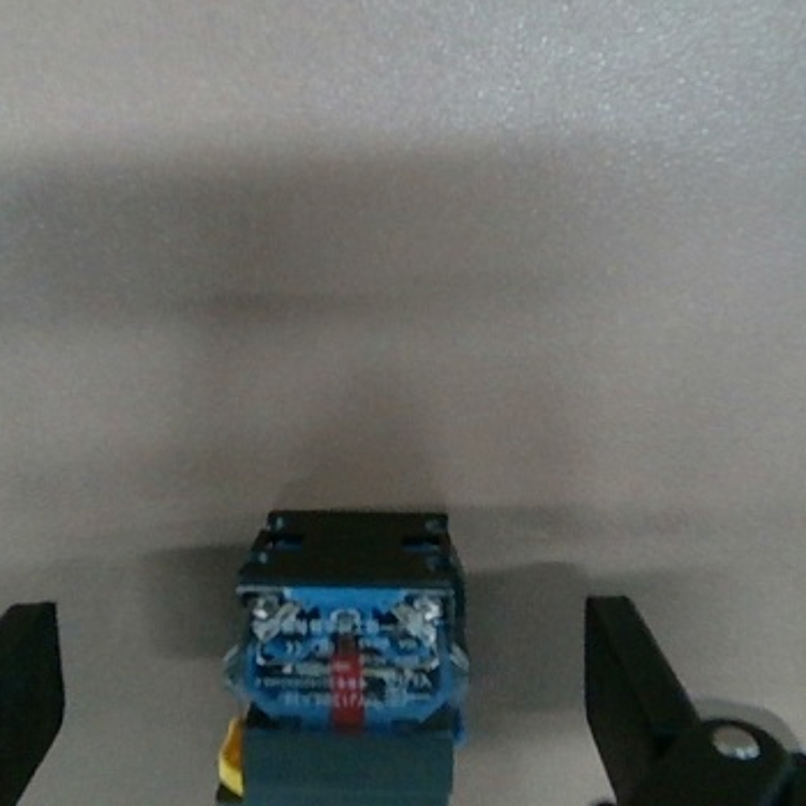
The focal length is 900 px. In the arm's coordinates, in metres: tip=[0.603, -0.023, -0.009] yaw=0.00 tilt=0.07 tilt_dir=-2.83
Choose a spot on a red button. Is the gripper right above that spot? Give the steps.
Red button: at (342, 705)
Going straight down, the gripper lands at: (323, 615)
Error right in the picture ≈ 0.008 m
Error up in the picture ≈ 0.004 m
Picture right, in the arm's axes = (cos(yaw), sin(yaw)) = (cos(0.00), sin(0.00)) = (1.000, 0.000)
Picture up, in the arm's axes = (-sin(yaw), cos(yaw)) = (0.000, 1.000)
Move = error right × picture right + error up × picture up = 0.008 × (1.000, 0.000) + 0.004 × (0.000, 1.000) = (0.008, 0.004) m
New position = tip + move = (0.603, -0.023) + (0.008, 0.004) = (0.611, -0.019) m
Distance to move = √(0.008² + 0.004²) = 0.009 m
Lined up (within 0.02 m)? 0.009 < 0.02, so yes
